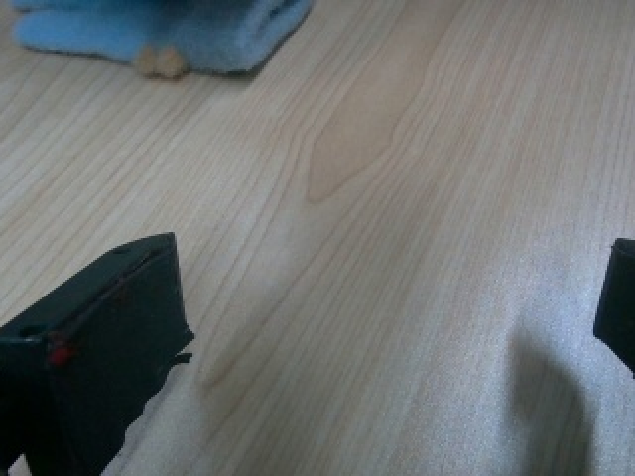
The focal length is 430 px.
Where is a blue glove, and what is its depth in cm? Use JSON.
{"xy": [177, 30], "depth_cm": 15.2}
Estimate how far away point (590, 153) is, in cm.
13.9
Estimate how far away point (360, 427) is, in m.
0.099
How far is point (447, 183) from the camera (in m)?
0.133
